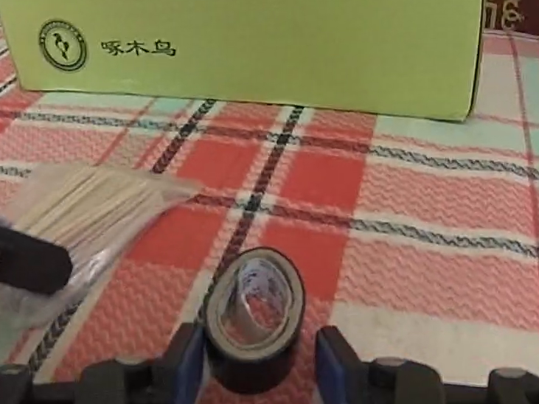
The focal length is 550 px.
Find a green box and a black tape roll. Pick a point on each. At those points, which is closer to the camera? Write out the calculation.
Green box: pixel (306, 23), depth ≈ 25.5 cm
Black tape roll: pixel (256, 297), depth ≈ 14.7 cm
Comparison: 14.7 < 25.5
Closer: black tape roll
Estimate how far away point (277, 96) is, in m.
0.288
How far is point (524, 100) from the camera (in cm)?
28.1
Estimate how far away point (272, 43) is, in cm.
26.8
